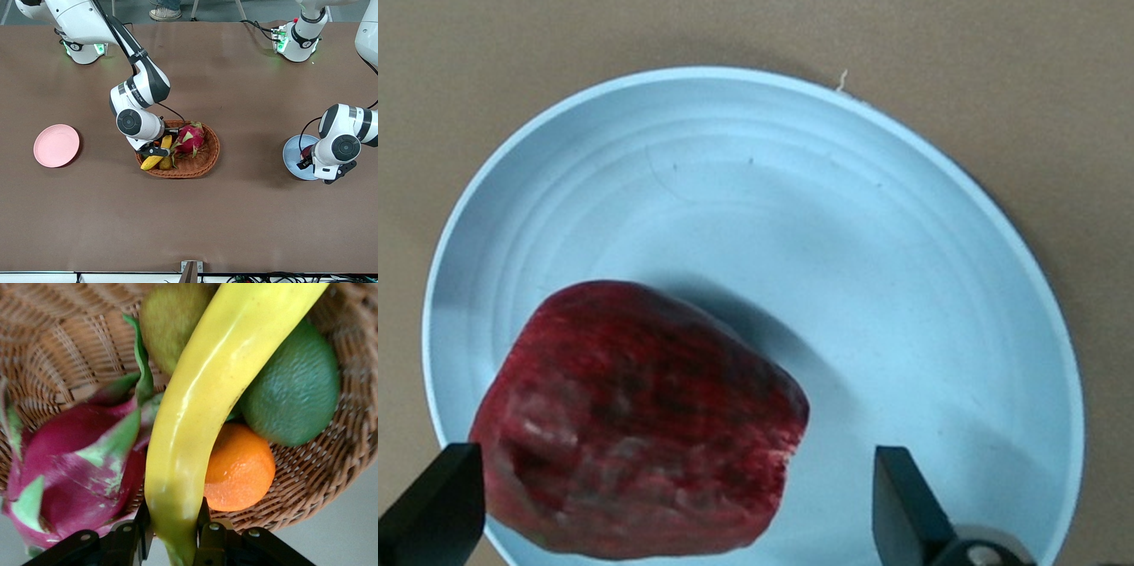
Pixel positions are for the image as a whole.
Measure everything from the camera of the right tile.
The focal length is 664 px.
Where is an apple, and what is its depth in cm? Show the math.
Pixel: (638, 414)
Edges: (498, 374), (781, 500)
Apparent size = √((781 - 498)² + (500 - 374)²) = 310 px
Actual size ≈ 7.3 cm
Distance from the camera = focal length × actual size / apparent size = 664 × 7.3 / 310 = 15.6 cm
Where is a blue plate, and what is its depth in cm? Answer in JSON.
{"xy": [918, 261], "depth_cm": 18.1}
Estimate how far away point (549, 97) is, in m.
0.213
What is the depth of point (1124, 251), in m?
0.174
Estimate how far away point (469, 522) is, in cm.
14.3
